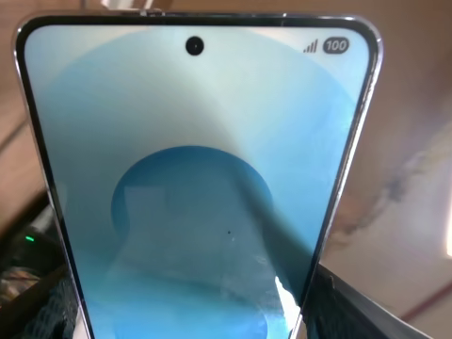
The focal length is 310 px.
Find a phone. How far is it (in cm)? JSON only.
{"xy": [197, 108], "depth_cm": 6.7}
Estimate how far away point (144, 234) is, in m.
0.082
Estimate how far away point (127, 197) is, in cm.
7.7
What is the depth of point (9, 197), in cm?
40.7
